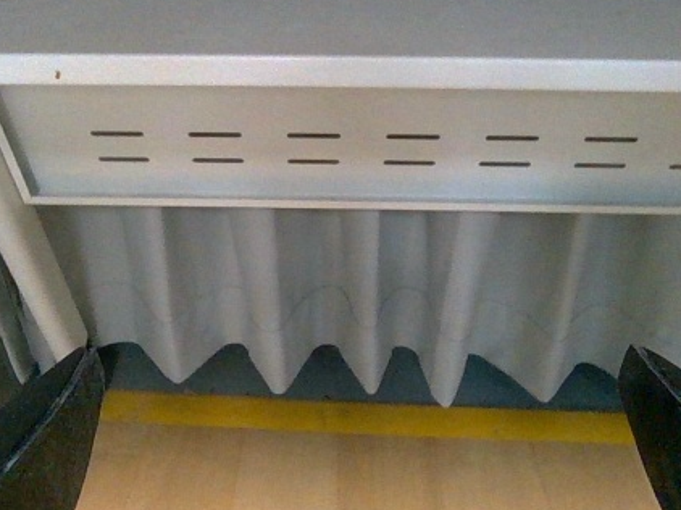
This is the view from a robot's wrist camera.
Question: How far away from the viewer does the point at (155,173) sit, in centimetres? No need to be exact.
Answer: 59 cm.

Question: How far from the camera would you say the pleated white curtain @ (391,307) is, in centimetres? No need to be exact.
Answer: 81 cm.

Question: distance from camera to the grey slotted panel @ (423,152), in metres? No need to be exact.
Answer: 0.59 m.

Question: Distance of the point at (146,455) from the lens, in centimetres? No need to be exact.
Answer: 75 cm.

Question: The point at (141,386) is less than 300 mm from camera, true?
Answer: No.

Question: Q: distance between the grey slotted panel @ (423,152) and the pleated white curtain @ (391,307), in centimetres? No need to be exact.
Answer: 27 cm.

